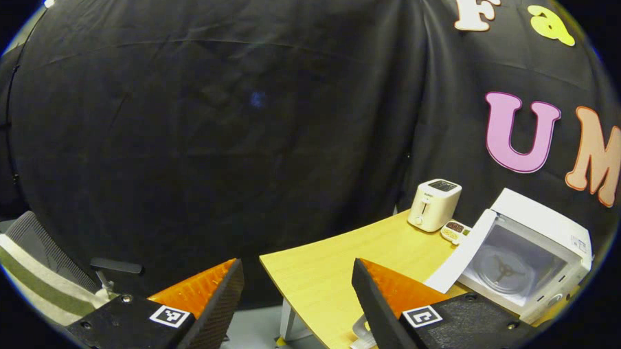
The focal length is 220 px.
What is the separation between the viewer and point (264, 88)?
55.7 centimetres

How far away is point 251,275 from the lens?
0.75 m

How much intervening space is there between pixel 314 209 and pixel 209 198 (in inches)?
13.89

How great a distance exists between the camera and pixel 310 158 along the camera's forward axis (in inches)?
26.85

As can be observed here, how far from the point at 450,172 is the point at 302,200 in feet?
2.05

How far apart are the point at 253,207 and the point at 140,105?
0.47 meters

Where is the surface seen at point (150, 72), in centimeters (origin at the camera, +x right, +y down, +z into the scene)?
(-40.8, -29.7, 39.4)

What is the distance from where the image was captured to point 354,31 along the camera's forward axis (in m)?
0.62

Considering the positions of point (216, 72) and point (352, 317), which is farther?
point (216, 72)

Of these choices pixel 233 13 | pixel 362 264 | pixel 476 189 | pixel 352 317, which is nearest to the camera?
pixel 362 264

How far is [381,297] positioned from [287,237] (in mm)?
682

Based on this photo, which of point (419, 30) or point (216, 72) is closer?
point (216, 72)

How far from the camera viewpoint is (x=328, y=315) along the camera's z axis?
33.4cm

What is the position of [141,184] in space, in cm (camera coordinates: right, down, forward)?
(-46.0, 3.6, 47.2)

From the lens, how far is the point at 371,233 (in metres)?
0.64

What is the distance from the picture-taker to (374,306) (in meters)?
0.09

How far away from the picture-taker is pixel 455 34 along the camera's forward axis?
0.62 meters

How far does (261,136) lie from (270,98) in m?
0.12

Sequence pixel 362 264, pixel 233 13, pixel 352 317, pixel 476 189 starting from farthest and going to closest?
pixel 476 189
pixel 233 13
pixel 352 317
pixel 362 264

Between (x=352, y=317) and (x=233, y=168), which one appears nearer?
(x=352, y=317)

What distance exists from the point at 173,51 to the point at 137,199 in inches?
18.74

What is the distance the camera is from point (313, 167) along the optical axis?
2.287 feet

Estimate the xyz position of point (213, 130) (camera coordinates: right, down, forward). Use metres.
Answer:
(-0.254, -0.130, 0.528)
